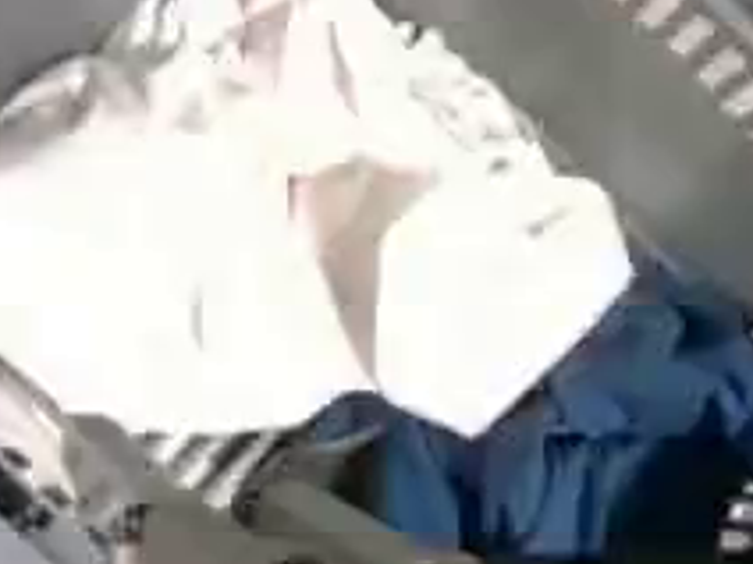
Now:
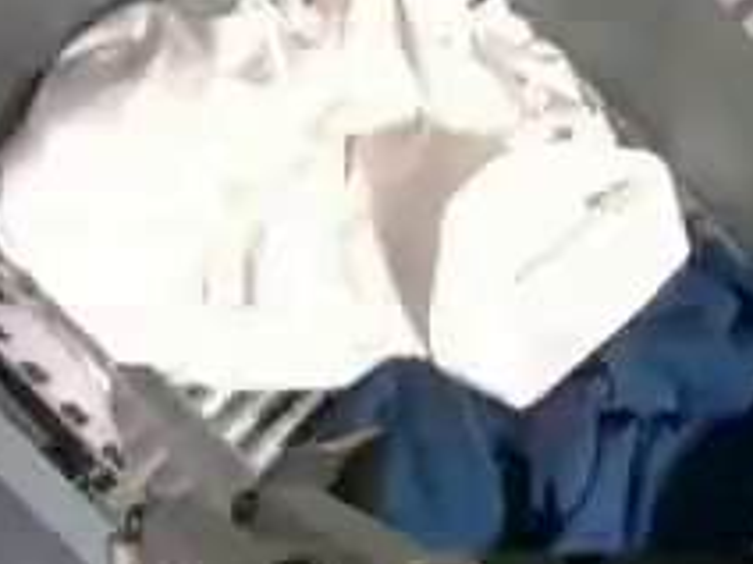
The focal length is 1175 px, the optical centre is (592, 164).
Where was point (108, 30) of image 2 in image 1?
[45, 86]
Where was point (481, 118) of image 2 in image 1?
[420, 154]
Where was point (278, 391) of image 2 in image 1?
[233, 434]
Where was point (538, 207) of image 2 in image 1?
[480, 238]
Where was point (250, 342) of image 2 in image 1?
[199, 385]
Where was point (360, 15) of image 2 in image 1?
[295, 60]
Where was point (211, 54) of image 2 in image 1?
[148, 105]
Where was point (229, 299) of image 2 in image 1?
[177, 342]
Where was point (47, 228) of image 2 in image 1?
out of view
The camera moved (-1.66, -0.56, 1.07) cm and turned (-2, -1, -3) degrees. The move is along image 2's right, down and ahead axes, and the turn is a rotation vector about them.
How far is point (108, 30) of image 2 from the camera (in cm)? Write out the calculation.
Match in image 1: (45, 86)
Lens distortion: small
Without the rotation = (45, 86) rotated by (2, 1, 3) degrees = (74, 18)
Disparity in x = 74 - 108 = -34 px
Pixels from centre = 74 - 592 = -518 px
Depth = (focal length * move right - pixels from centre * move ahead) / disparity = (1175 * (-1.66) - (-518) * 1.07) / (-34) = (-1950.5 - (-554.26)) / (-34) = -1396.24 / (-34) = 41.1 cm
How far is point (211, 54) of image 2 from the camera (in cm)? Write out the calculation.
Match in image 1: (148, 105)
Lens distortion: small
Without the rotation = (148, 105) rotated by (2, 1, 3) degrees = (175, 42)
Disparity in x = 175 - 211 = -36 px
Pixels from centre = 175 - 592 = -417 px
Depth = (focal length * move right - pixels from centre * move ahead) / disparity = (1175 * (-1.66) - (-417) * 1.07) / (-36) = (-1950.5 - (-446.19)) / (-36) = -1504.31 / (-36) = 41.8 cm
